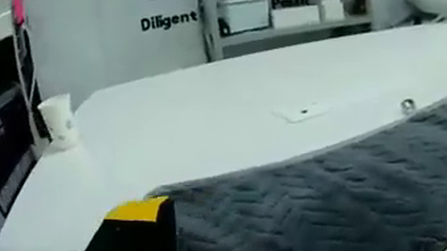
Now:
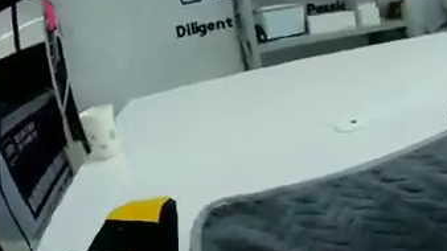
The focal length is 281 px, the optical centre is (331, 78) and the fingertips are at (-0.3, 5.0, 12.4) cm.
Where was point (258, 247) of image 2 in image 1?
[193, 235]
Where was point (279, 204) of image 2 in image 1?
[219, 191]
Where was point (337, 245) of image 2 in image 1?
[272, 234]
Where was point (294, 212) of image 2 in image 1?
[231, 199]
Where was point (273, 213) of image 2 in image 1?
[211, 201]
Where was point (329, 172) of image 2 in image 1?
[274, 161]
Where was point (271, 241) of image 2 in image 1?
[207, 228]
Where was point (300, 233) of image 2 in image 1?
[236, 221]
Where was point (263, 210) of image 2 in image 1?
[202, 198]
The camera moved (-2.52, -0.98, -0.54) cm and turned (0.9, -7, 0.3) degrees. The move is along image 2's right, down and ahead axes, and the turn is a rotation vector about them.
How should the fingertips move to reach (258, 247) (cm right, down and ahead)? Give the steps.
Match in image 1: (193, 235)
Lens distortion: too large to triangulate
Depth ~ 18.5 cm
Right of the camera ~ -5.7 cm
Down from the camera ~ 13.2 cm
Offset = (right, down, depth) - fingertips = (-5.7, 13.2, 18.5) - (-0.3, 5.0, 12.4) = (-5.4, 8.2, 6.1) cm
Would the fingertips close on that exact spot? no
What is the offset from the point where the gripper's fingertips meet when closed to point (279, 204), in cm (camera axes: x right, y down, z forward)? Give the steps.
Match in image 1: (219, 191)
Lens distortion: too large to triangulate
Depth ~ 24.1 cm
Right of the camera ~ -4.9 cm
Down from the camera ~ 11.8 cm
Offset = (right, down, depth) - fingertips = (-4.9, 11.8, 24.1) - (-0.3, 5.0, 12.4) = (-4.6, 6.8, 11.7) cm
Would the fingertips close on that exact spot? no
